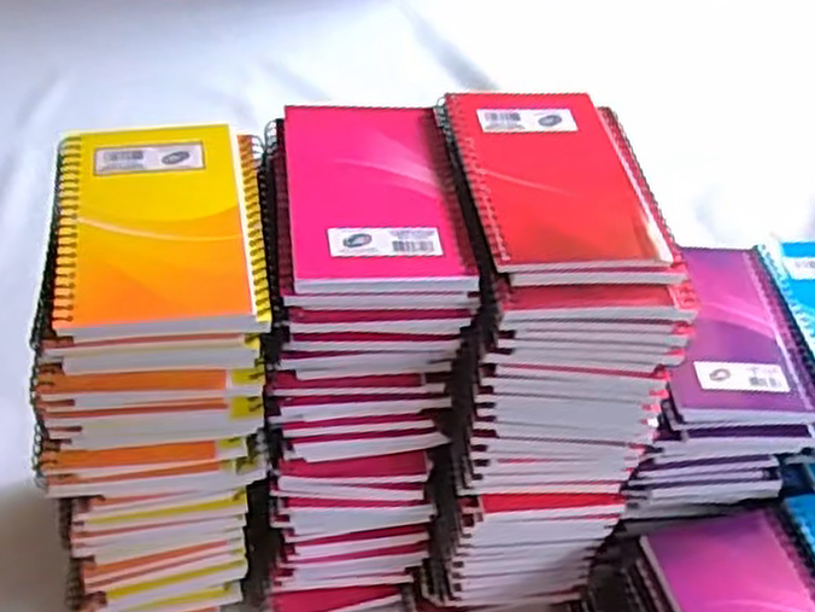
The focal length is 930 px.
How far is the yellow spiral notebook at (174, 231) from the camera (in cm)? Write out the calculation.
Edges: (55, 248), (263, 248)
Physical size ≈ 9.4 cm
Apparent size = 263 - 55 = 208 px
Depth = focal length × physical size / apparent size = 930 × 9.4 / 208 = 42.0 cm
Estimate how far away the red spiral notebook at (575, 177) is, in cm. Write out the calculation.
Edges: (445, 96), (678, 272)
Physical size ≈ 14.2 cm
Apparent size = √((678 - 445)² + (272 - 96)²) = 292 px
Depth = focal length × physical size / apparent size = 930 × 14.2 / 292 = 45.2 cm
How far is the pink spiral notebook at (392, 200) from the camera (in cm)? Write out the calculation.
Edges: (289, 234), (467, 234)
Physical size ≈ 8.6 cm
Apparent size = 467 - 289 = 178 px
Depth = focal length × physical size / apparent size = 930 × 8.6 / 178 = 44.9 cm
